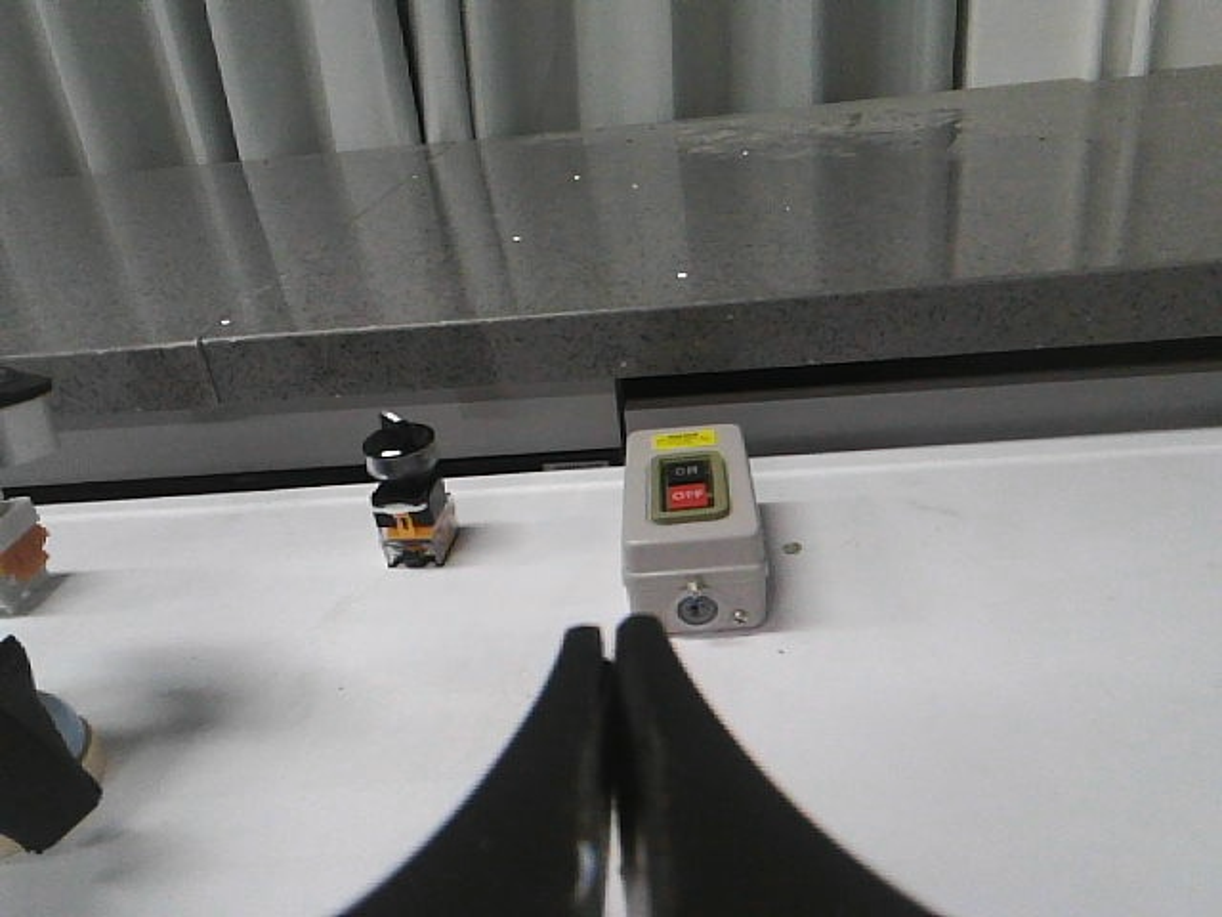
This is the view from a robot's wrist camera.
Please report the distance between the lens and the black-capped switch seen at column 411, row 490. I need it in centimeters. 44.6 cm
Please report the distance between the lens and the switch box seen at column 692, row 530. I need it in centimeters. 37.7 cm
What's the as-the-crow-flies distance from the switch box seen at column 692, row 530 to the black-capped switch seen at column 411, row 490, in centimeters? 14.5 cm
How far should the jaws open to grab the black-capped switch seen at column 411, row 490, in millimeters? 35 mm
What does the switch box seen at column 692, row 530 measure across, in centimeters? 5.8 cm
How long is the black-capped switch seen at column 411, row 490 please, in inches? 3.0 in
